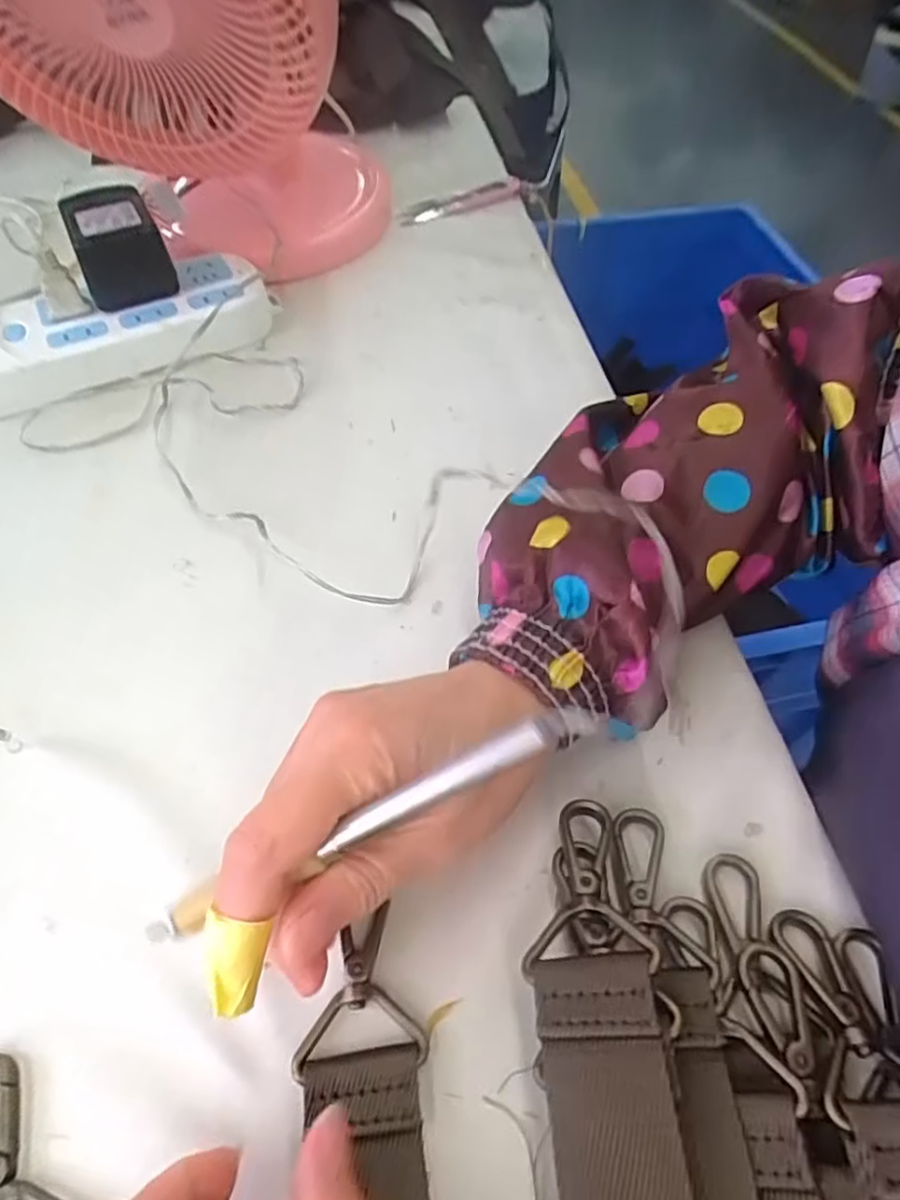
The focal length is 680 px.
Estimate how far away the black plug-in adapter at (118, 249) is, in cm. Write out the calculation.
Edges: (97, 187), (141, 305)
Real size ≈ 7.8 cm
Size in the image = √((141 − 97)² + (305 − 187)²) = 126 px
Distance from the camera = focal length × real size ÷ size in the image = 680 × 7.8 ÷ 126 = 42.1 cm
